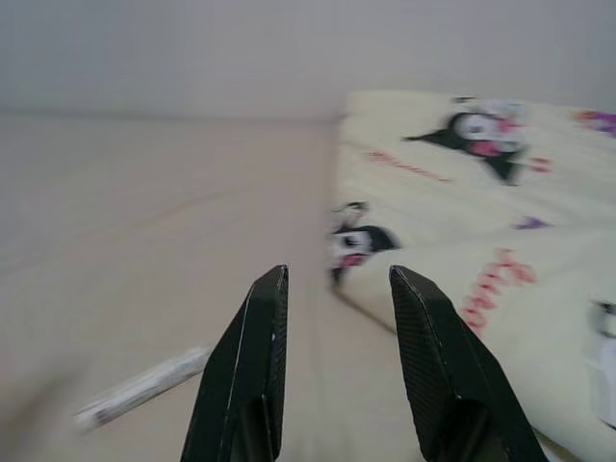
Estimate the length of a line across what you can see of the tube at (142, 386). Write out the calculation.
Real size ≈ 2.7 cm
Edge pixels: (138, 377), (150, 400)
Size in the image = √((150 - 138)² + (400 - 377)²) = 26 px
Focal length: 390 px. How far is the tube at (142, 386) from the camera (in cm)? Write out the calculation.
Depth = focal length · real size / size in the image = 390 · 2.7 / 26 = 40.5 cm
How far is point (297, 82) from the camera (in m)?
0.854
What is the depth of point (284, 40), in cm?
81.6
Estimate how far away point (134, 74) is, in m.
0.862
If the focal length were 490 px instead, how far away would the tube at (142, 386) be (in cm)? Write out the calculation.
Depth = focal length · real size / size in the image = 490 · 2.7 / 26 = 50.9 cm
